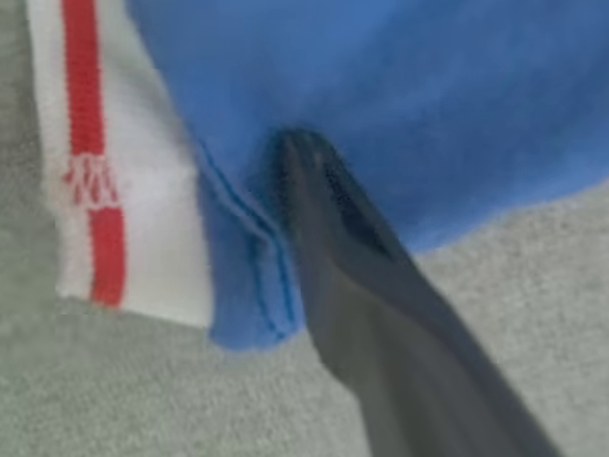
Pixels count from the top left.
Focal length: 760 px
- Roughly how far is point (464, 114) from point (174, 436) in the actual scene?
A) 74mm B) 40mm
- A
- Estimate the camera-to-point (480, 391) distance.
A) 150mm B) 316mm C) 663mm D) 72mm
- D
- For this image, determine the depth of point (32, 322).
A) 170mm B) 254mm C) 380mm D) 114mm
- D
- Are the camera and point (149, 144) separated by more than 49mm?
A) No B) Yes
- B
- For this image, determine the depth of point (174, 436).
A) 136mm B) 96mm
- A
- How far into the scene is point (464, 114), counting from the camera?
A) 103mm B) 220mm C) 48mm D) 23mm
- A
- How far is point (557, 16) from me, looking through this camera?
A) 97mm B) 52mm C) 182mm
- A
